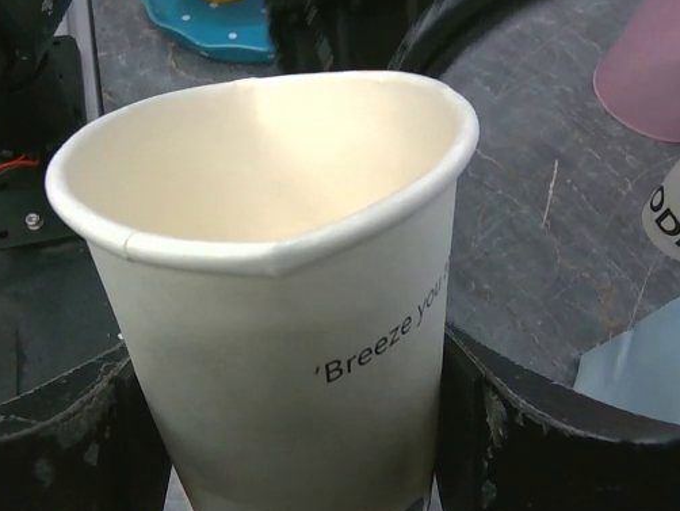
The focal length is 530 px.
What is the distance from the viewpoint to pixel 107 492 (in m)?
0.08

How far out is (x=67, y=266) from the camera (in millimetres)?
329

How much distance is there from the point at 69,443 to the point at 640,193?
44.1cm

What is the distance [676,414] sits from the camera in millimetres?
194

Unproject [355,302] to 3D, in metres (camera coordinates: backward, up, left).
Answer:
(-0.068, -0.006, -0.002)

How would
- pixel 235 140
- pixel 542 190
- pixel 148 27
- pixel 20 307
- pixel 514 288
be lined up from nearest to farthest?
1. pixel 235 140
2. pixel 20 307
3. pixel 514 288
4. pixel 542 190
5. pixel 148 27

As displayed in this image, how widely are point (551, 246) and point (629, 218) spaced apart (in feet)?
0.23

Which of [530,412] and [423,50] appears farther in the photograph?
[423,50]

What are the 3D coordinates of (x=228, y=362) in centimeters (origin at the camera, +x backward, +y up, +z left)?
(-7.1, -1.4, 1.5)

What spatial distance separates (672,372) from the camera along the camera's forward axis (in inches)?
8.43

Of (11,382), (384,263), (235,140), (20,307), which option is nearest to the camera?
(384,263)

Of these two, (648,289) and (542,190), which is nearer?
(648,289)

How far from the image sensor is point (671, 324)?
24.2 cm

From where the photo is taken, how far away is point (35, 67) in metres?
0.29

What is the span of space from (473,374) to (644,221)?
0.36 m

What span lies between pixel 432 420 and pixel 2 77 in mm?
299

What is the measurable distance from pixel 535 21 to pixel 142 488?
539mm

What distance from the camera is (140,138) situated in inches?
4.48

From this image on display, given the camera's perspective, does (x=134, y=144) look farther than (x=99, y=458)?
Yes

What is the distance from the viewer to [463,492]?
0.11m

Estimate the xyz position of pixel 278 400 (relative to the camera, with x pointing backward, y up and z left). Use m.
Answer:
(-0.076, -0.021, 0.009)

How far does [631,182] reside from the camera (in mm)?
419

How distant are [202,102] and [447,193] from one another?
0.265 feet
